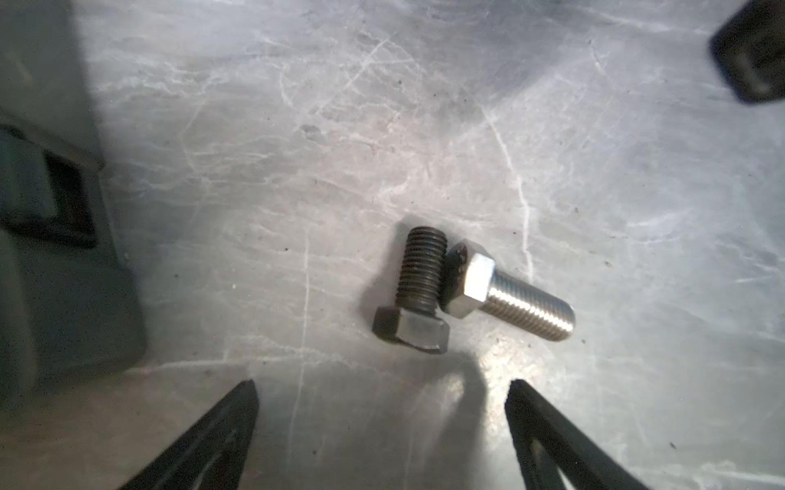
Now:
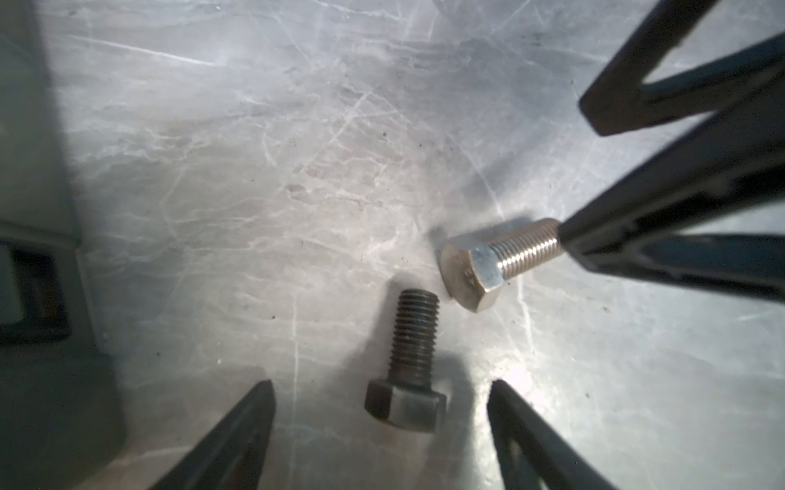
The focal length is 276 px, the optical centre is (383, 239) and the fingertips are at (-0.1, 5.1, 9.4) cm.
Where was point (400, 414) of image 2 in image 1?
[406, 331]
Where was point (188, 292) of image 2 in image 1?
[205, 221]
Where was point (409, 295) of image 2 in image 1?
[418, 231]
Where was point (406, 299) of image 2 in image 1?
[415, 235]
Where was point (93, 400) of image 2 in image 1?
[119, 306]
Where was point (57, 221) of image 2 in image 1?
[83, 139]
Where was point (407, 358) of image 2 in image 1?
[414, 287]
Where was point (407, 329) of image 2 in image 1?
[415, 261]
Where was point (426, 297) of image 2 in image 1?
[435, 233]
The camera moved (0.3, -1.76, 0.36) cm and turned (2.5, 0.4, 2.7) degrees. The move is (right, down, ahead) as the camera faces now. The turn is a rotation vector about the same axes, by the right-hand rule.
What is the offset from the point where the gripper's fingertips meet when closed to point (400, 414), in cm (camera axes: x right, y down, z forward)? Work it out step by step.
Same point in image 1: (406, 331)
Lens distortion: small
With the camera's turn undone = (406, 331) rotated by (-2.5, -0.4, -2.7) degrees = (409, 343)
Disparity in y = 343 - 414 = -71 px
Pixels from centre = 343 - 239 = 104 px
Depth = (focal length · move down - pixels from centre · move ahead) / disparity = (276 · (-1.76) - 104 · 0.36) / (-71) = (-485.76 - 37.44) / (-71) = -523.2 / (-71) = 7.4 cm
Right of the camera ≈ 0.5 cm
Down from the camera ≈ 4.4 cm
Offset = (right, down, depth) - fingertips = (0.5, 4.4, 7.4) - (-0.1, 5.1, 9.4) = (0.6, -0.7, -2.0) cm
Between the fingers? maybe
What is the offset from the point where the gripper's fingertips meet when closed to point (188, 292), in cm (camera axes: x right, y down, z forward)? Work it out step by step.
Same point in image 1: (205, 221)
Lens distortion: small, but non-square pixels can throw off triangulation
Estimated depth ≈ 10.4 cm
Right of the camera = (x - centre x) · depth / focal length = (188 - 383) · 10.4 / 276 = -7.3 cm
Down from the camera = (y - centre y) · depth / focal length = (292 - 239) · 10.4 / 276 = 2.0 cm
Offset = (right, down, depth) - fingertips = (-7.3, 2.0, 10.4) - (-0.1, 5.1, 9.4) = (-7.2, -3.1, 1.0) cm
Between the fingers? no
